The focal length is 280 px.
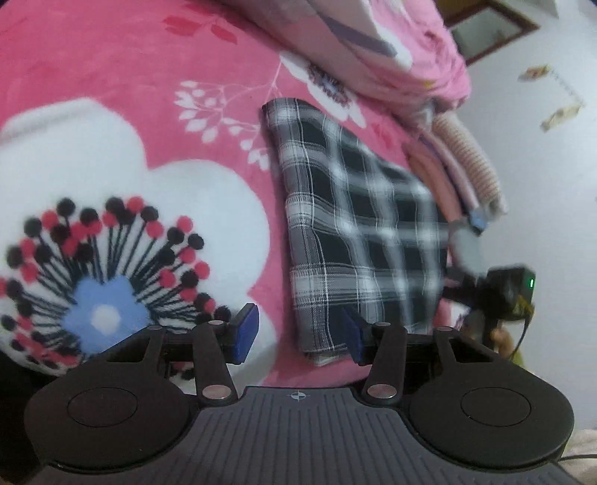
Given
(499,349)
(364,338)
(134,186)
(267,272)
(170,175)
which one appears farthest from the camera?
(499,349)

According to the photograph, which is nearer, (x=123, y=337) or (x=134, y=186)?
(x=123, y=337)

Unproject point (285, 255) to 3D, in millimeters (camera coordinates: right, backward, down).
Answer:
(-10, -203, 6)

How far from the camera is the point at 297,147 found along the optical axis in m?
0.236

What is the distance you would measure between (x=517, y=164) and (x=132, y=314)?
187.4cm

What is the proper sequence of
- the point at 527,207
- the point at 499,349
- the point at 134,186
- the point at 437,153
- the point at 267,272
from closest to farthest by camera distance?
the point at 134,186 < the point at 267,272 < the point at 499,349 < the point at 437,153 < the point at 527,207

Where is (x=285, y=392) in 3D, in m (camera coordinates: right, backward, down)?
(-0.003, -0.063, 0.037)

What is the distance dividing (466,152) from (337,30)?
1.450ft

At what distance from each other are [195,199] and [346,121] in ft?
1.293

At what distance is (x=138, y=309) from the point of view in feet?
0.396

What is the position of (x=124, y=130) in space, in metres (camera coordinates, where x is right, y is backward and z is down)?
(-0.111, -0.140, -0.074)

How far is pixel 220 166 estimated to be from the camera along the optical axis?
7.52 inches

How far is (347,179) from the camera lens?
0.265m

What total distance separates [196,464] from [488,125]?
204.8 cm

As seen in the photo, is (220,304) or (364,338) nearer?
(364,338)

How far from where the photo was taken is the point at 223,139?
206 mm

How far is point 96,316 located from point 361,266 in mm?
187

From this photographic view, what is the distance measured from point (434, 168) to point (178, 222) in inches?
28.10

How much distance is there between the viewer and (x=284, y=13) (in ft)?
1.125

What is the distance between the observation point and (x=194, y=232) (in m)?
0.156

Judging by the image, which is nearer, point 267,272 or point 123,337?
point 123,337

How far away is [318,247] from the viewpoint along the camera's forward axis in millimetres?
198

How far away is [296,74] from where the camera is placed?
417mm
